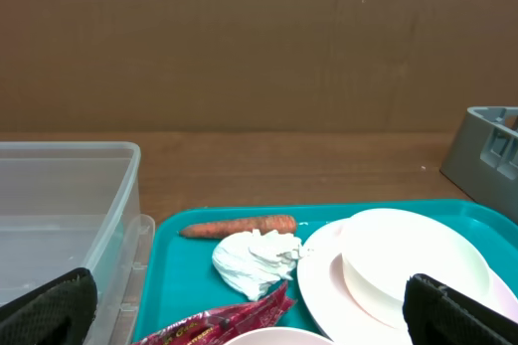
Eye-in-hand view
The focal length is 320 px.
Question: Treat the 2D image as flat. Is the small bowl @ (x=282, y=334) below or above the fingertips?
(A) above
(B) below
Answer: B

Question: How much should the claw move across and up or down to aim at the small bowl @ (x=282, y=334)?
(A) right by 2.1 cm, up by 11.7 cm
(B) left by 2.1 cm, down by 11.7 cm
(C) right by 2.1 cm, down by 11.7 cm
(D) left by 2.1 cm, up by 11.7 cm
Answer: C

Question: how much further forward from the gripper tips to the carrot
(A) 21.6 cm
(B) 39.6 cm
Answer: A

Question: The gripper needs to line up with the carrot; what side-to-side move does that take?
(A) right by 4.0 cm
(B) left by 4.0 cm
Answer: B

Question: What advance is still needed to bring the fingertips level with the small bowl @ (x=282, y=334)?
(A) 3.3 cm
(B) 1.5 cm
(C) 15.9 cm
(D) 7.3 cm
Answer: D

